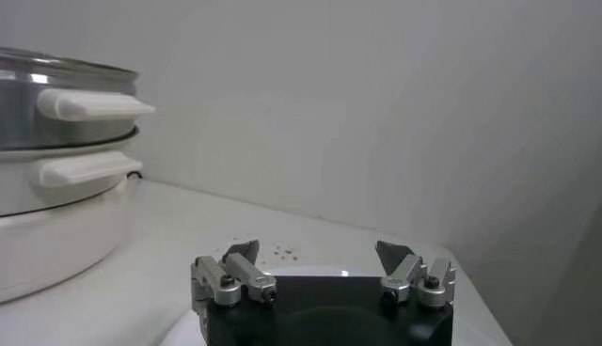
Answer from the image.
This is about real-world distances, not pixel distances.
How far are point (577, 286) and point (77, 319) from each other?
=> 29.6 inches.
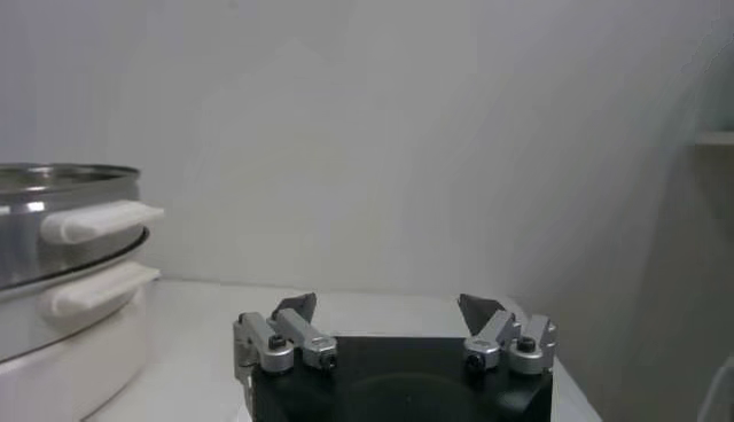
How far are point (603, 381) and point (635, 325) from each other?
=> 4.6 inches.
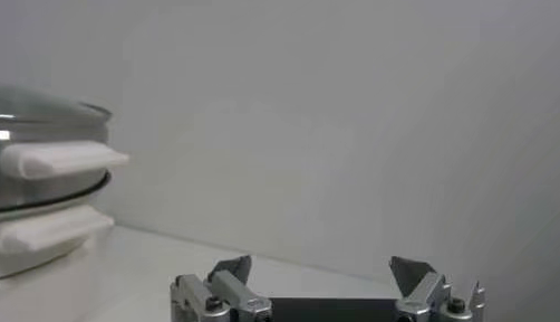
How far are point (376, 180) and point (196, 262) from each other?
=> 12.1 inches.
